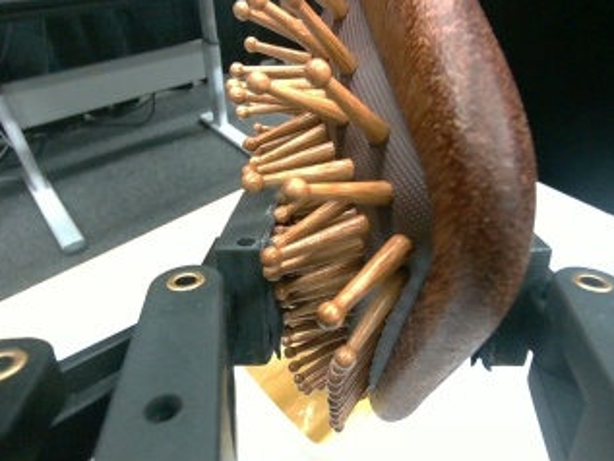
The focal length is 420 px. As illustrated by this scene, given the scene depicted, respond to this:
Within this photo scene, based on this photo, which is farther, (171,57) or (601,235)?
(171,57)

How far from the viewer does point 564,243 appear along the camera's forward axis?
1.458 feet

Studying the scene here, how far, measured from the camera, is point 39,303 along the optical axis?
0.412m

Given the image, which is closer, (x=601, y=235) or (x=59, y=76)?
(x=601, y=235)

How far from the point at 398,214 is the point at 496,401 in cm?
30.4

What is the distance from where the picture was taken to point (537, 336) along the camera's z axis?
8.0cm

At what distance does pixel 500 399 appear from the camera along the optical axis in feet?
1.032

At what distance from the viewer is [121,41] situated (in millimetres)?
1705

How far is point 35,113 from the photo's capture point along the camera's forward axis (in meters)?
1.403

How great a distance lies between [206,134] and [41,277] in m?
0.898

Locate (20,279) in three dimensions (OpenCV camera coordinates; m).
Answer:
(-0.820, 0.142, 1.248)

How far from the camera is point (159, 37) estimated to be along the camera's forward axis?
5.882 feet

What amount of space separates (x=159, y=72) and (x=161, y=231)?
1.298 m

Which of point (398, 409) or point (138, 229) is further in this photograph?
point (138, 229)

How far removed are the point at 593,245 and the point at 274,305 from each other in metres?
0.479

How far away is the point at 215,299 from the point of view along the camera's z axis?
7.2cm

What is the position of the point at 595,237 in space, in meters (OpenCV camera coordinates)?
(0.327, 0.008, 0.452)
